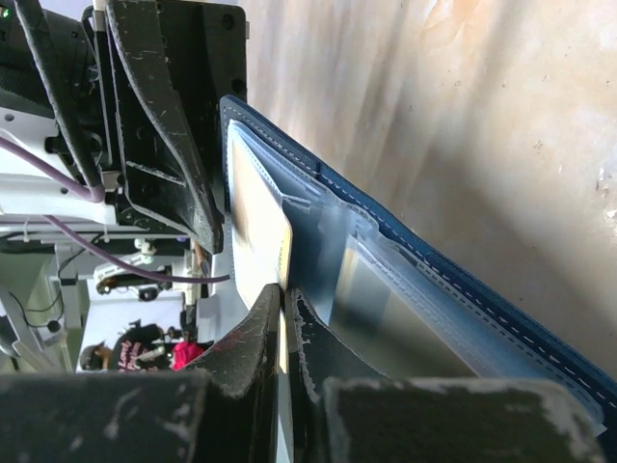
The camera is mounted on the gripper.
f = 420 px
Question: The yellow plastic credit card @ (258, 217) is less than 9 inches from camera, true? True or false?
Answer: True

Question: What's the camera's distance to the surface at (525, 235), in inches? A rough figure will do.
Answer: ~4 inches

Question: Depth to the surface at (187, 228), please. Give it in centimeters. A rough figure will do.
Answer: ~19 centimeters

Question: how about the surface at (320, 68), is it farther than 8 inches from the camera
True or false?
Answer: True

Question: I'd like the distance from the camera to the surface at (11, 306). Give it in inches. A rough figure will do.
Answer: ~27 inches

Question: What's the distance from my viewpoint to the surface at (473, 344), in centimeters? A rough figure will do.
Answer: ~10 centimeters

